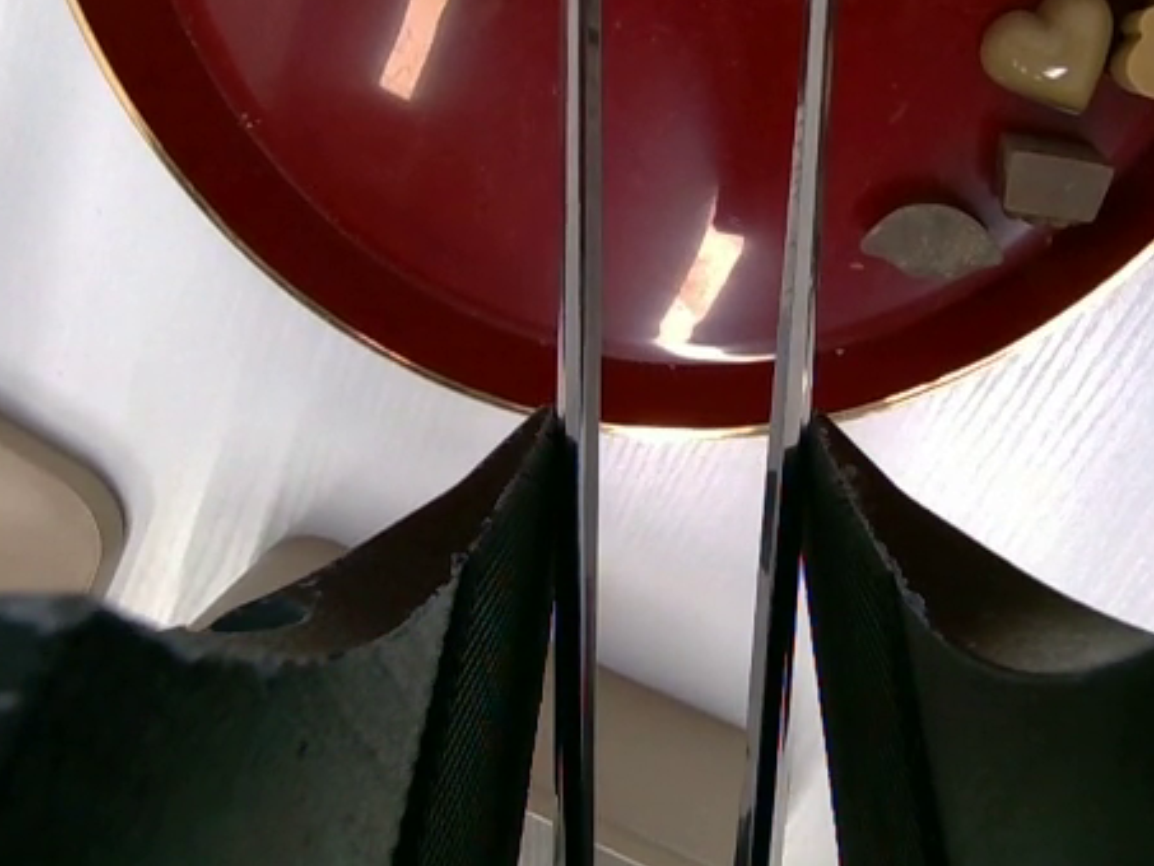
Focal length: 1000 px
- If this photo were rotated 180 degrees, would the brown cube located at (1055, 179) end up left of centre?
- Yes
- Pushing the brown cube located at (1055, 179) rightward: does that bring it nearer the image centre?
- No
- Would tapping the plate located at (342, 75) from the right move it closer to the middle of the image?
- No
